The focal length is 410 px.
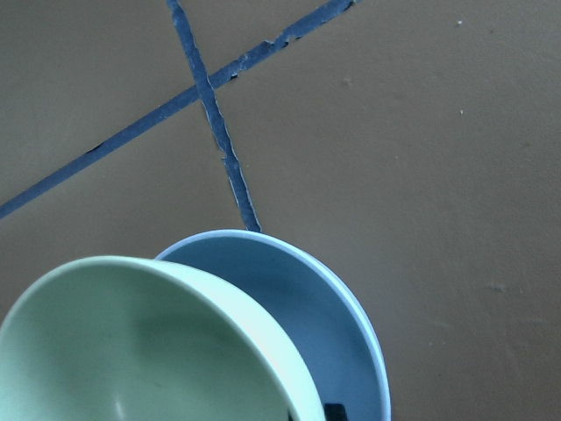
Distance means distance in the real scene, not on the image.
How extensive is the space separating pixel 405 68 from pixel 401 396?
0.545ft

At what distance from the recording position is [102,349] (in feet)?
0.60

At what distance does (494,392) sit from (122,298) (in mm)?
175

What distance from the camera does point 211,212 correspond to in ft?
0.82

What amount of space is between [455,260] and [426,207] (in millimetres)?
29

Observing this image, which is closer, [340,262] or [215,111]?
[340,262]

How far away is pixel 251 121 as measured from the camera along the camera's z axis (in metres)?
0.24

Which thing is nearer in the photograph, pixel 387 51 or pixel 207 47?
pixel 387 51

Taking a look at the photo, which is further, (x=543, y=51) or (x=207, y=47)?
(x=207, y=47)

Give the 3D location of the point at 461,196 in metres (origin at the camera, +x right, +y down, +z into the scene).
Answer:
(0.087, -0.006, 0.196)

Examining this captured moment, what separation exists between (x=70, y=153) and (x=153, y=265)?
18.1 centimetres

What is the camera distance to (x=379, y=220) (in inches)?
8.30

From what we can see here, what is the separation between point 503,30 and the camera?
0.19 m

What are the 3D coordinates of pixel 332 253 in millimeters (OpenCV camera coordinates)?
(28, 24, 220)

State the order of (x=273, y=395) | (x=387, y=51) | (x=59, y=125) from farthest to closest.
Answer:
(x=59, y=125) → (x=387, y=51) → (x=273, y=395)

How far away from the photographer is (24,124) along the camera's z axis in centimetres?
31.7

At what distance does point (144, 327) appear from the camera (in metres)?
0.18

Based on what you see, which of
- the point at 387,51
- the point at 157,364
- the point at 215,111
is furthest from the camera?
the point at 215,111

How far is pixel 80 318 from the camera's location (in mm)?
175

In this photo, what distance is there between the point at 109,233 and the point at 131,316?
118 mm

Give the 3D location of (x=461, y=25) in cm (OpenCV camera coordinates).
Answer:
(8.8, -9.0, 19.9)

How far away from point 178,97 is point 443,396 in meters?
0.23

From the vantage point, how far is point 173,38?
0.867 ft
